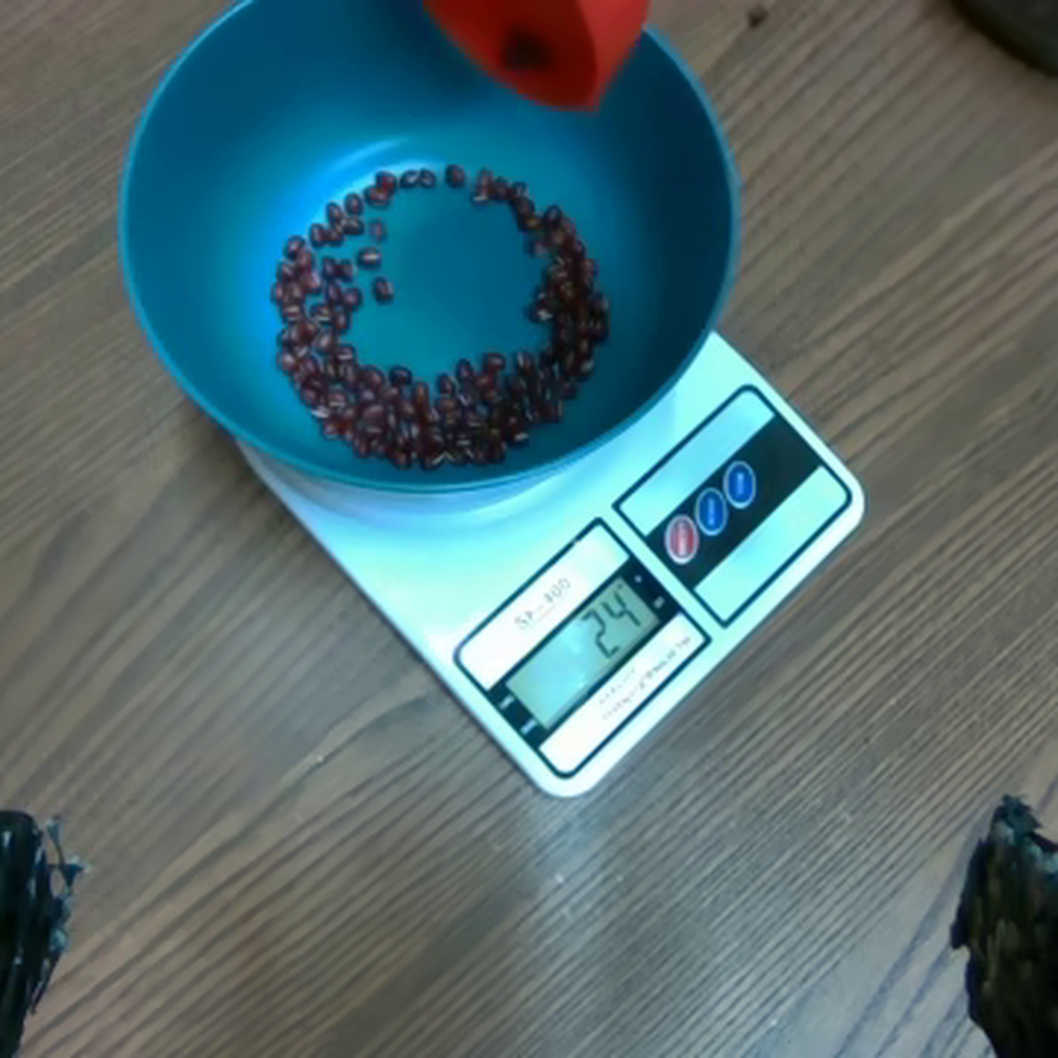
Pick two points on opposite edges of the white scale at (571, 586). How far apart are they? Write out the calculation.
Real span: about 14.9 cm
Opposite edges: (404, 634), (728, 348)
Apparent span = sqrt((728 - 404)^2 + (634 - 348)^2) = 432 px
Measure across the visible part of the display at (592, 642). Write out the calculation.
Real span: about 5.0 cm
Opposite edges: (526, 704), (638, 600)
Apparent span = sqrt((638 - 526)^2 + (704 - 600)^2) = 153 px
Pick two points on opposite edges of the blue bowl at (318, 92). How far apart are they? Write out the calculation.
Real span: about 16.3 cm
Opposite edges: (121, 245), (736, 245)
Apparent span = 736 - 121 = 615 px
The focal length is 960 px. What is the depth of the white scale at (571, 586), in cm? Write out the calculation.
Distance from the camera = focal length * real span / apparent span = 960 * 14.9 / 432 = 33.1 cm
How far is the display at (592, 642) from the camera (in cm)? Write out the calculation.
Distance from the camera = focal length * real span / apparent span = 960 * 5.0 / 153 = 31.4 cm
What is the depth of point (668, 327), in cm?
28.4
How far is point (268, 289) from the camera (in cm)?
31.1
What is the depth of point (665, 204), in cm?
29.2
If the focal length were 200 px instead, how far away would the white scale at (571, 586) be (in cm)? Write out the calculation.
Distance from the camera = focal length * real span / apparent span = 200 * 14.9 / 432 = 6.9 cm
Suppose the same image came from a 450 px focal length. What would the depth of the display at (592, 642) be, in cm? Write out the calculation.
Distance from the camera = focal length * real span / apparent span = 450 * 5.0 / 153 = 14.7 cm
